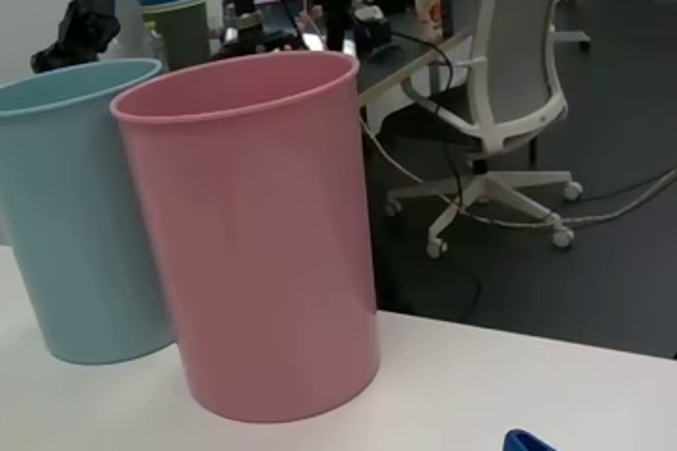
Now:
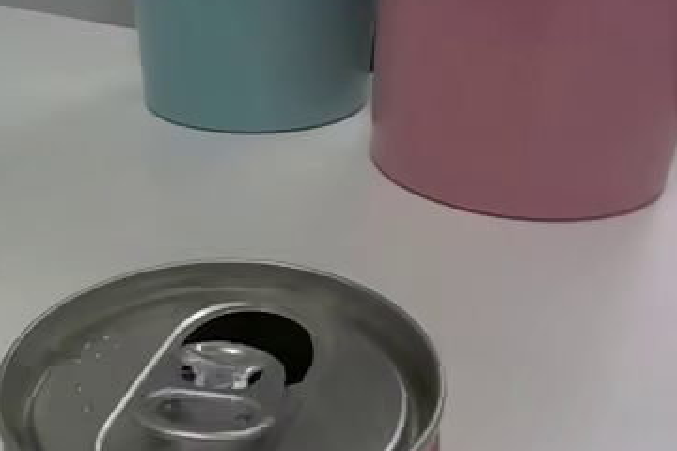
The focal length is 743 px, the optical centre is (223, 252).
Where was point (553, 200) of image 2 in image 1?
[279, 408]
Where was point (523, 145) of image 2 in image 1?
[249, 379]
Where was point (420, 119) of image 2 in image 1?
[192, 363]
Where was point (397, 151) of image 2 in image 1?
[188, 380]
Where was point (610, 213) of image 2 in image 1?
[321, 408]
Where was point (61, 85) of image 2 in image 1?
out of view
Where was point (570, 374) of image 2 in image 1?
out of view
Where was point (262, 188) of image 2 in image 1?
[104, 417]
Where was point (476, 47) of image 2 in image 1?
[204, 326]
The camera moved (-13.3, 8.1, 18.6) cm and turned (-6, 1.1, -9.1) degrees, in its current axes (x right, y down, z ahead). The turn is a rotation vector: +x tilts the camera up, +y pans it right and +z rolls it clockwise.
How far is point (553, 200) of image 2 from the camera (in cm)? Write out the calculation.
Match in image 1: (279, 408)
Lens distortion: small
Corrected for the turn = (279, 408) rotated by (6, -1.1, 9.1) degrees = (245, 334)
Shift in x = 245 - 553 = -308 px
Pixels from centre = 245 - 223 = 22 px
Depth = (focal length * move right - pixels from centre * move ahead) / shift = (743 * (-13.3) - 22 * 18.6) / (-308) = (-9881.9 - 409.2) / (-308) = -10291.1 / (-308) = 33.4 cm
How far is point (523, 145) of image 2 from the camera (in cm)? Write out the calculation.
Match in image 1: (249, 379)
Lens distortion: small
Corrected for the turn = (249, 379) rotated by (6, -1.1, 9.1) degrees = (221, 302)
Shift in x = 221 - 523 = -302 px
Pixels from centre = 221 - 223 = -2 px
Depth = (focal length * move right - pixels from centre * move ahead) / shift = (743 * (-13.3) - (-2) * 18.6) / (-302) = (-9881.9 - (-37.2)) / (-302) = -9844.7 / (-302) = 32.6 cm
